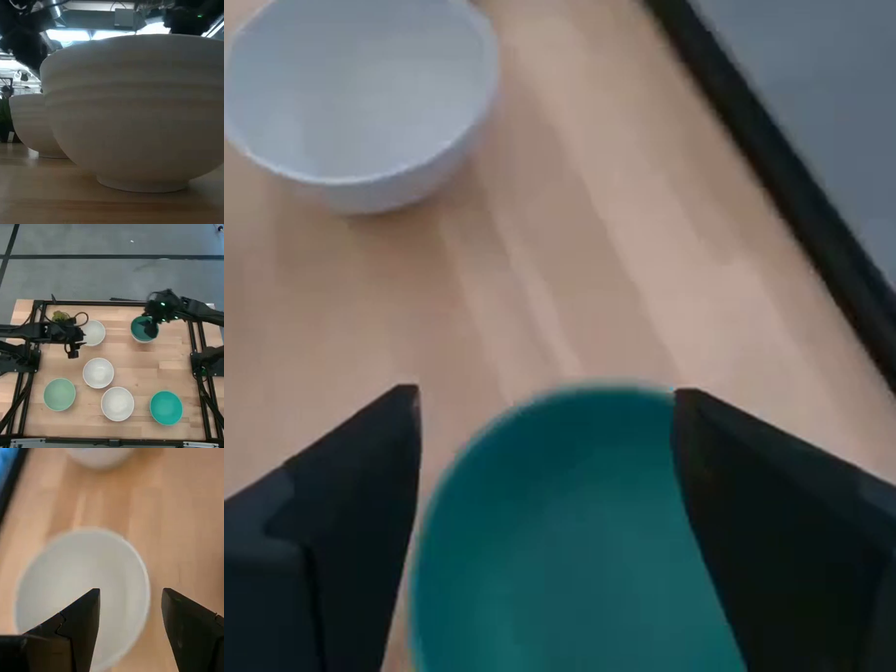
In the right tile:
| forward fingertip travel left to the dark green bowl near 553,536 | 13.5 cm. |
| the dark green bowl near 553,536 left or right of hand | Right. |
